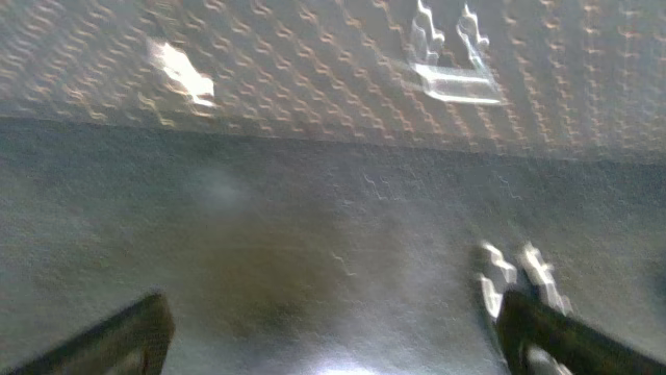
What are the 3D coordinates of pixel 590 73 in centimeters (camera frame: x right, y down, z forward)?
(18.0, -7.8, 22.7)

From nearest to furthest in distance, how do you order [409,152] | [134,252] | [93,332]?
[93,332] → [134,252] → [409,152]

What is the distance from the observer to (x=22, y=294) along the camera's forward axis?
0.757 ft

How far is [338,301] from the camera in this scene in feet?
0.824

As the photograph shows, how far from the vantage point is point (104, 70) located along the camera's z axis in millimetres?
223

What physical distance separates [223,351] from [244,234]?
0.272 ft

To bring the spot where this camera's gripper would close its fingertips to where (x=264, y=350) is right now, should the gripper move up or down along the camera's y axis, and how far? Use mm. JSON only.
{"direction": "down", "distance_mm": 77}

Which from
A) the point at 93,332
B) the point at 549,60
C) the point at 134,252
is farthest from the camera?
the point at 134,252

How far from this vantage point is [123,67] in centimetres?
22.2

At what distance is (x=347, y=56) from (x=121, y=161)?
7.99 inches

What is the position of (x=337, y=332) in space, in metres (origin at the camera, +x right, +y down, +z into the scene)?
(0.009, 0.104, 0.242)

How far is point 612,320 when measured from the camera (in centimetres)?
26.8

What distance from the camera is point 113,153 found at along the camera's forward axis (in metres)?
0.280

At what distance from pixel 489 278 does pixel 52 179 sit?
1.176 feet

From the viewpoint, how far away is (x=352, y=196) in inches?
11.29

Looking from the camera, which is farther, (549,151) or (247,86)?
(549,151)

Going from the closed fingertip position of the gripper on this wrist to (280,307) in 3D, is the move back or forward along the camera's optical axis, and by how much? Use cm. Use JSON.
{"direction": "forward", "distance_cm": 14.9}

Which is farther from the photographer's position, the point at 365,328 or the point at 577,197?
the point at 577,197

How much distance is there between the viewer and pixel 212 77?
231 millimetres

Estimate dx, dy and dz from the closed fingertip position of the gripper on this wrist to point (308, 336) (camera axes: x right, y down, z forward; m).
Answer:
(-0.012, 0.070, 0.143)

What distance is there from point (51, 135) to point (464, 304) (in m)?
0.365

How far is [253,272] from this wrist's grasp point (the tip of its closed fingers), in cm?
16.8

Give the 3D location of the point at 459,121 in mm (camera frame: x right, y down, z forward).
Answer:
(104, -52, 261)

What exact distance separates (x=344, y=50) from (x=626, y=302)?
30.4cm

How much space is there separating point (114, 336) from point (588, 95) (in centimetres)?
30.4

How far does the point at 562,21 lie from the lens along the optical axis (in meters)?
0.199
